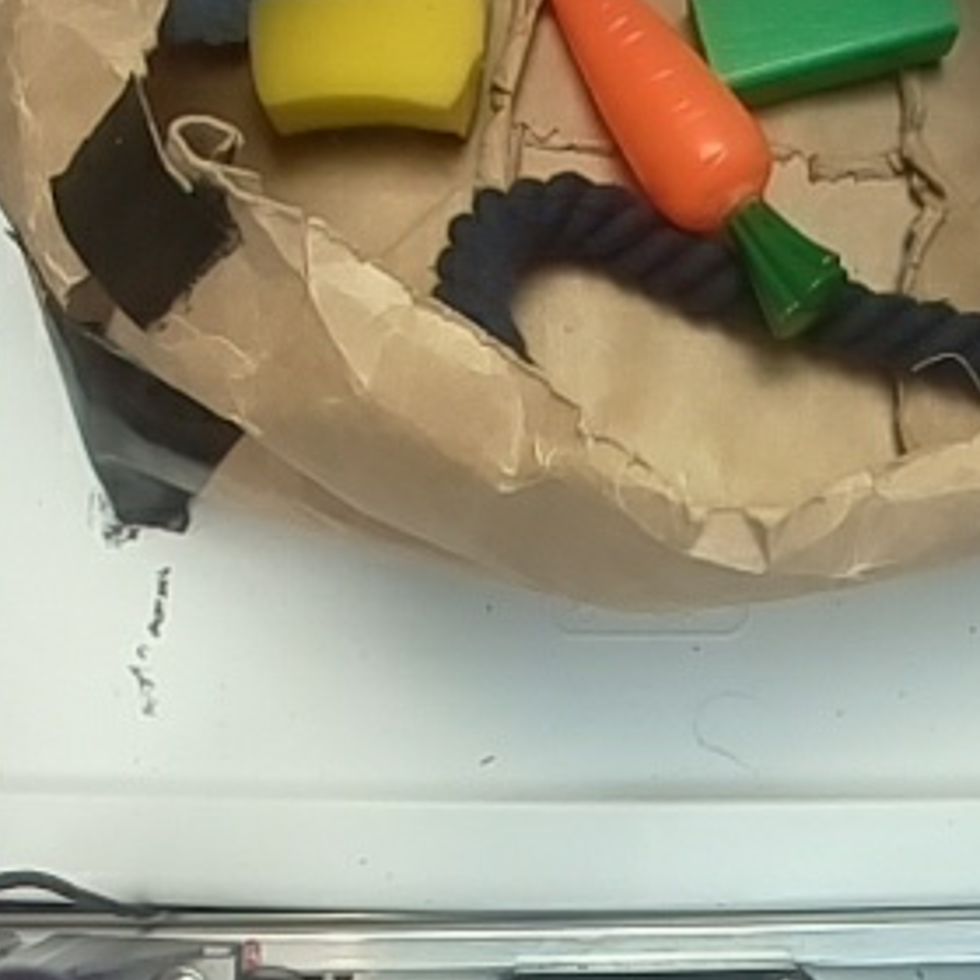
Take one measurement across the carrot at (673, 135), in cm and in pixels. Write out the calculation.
Actual size ≈ 2.9 cm
Edges: (630, 175), (725, 88)
Size in the image = √((725 − 630)² + (175 − 88)²) = 129 px
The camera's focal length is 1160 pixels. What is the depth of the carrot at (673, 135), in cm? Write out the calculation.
Depth = focal length × actual size ÷ size in the image = 1160 × 2.9 ÷ 129 = 26.1 cm
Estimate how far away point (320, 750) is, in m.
0.283
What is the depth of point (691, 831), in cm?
27.9
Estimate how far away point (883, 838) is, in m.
0.278
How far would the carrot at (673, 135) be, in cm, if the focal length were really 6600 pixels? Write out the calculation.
Depth = focal length × actual size ÷ size in the image = 6600 × 2.9 ÷ 129 = 148.4 cm
